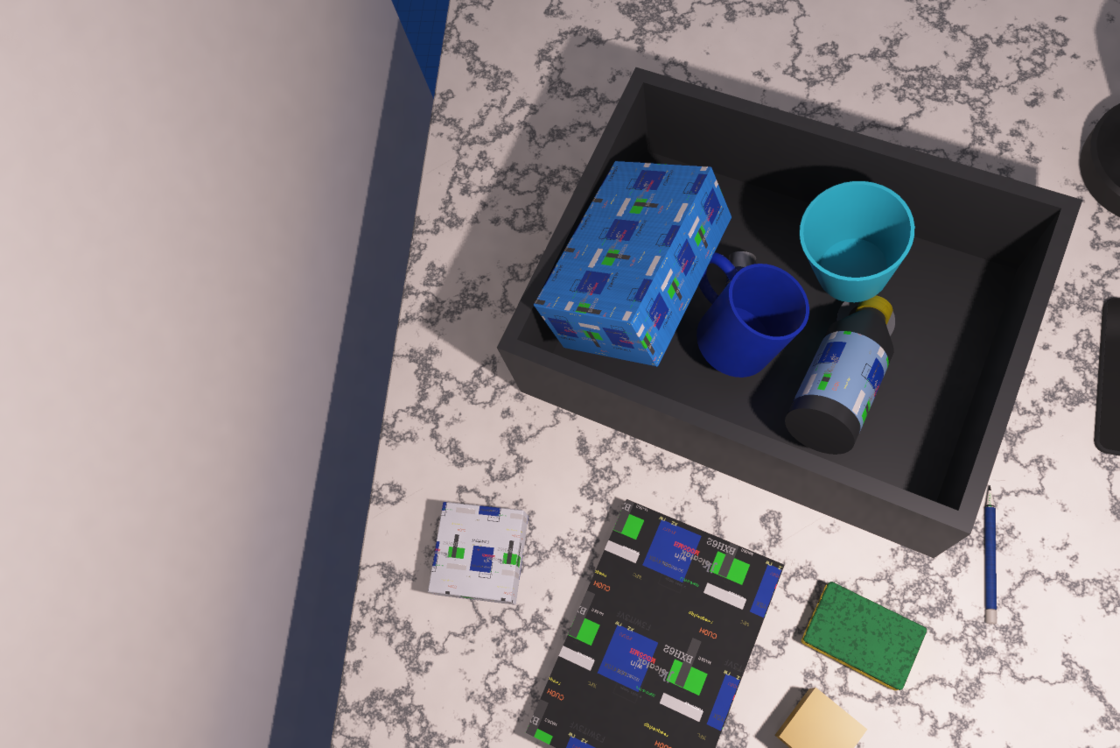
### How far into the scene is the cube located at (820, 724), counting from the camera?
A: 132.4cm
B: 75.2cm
B

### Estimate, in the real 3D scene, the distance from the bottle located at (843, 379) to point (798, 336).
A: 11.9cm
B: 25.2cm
A

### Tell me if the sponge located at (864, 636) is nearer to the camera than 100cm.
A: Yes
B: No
A

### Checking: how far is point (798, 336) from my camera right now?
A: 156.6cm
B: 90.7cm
B

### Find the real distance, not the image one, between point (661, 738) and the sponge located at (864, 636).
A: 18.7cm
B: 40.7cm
A

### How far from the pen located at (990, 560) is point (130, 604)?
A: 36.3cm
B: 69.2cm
B

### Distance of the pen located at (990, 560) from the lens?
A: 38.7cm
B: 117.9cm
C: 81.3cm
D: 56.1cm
C

